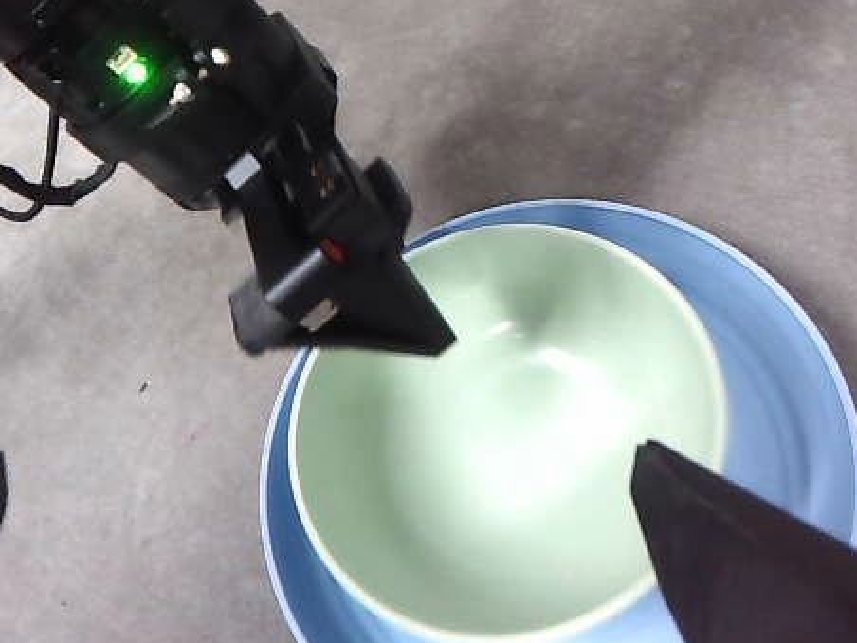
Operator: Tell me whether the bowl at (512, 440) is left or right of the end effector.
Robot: Right.
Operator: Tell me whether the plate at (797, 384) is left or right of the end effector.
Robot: Right.
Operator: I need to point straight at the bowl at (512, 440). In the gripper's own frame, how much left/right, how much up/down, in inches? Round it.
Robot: 3 in to the right, 4 in down.
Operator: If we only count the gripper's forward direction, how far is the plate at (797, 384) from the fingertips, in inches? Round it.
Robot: Approx. 5 in.
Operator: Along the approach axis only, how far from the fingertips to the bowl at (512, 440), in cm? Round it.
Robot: Approx. 17 cm.
